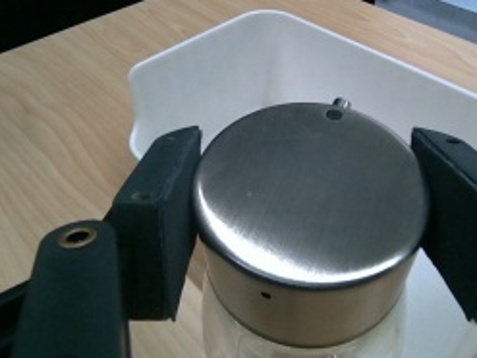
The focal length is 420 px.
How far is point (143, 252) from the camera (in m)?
0.070
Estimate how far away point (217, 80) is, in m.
0.309
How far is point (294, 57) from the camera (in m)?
0.315
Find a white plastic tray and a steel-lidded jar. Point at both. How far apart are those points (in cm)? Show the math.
White plastic tray: pixel (267, 60), depth ≈ 32.9 cm
Steel-lidded jar: pixel (311, 194), depth ≈ 7.5 cm
Gap in the image plane ≈ 7.0 cm
Depth gap = 32.9 - 7.5 = 25.4 cm
Distance = √(gap in the image plane² + depth gap²) = √(7.0² + 25.4²) = 26.3 cm
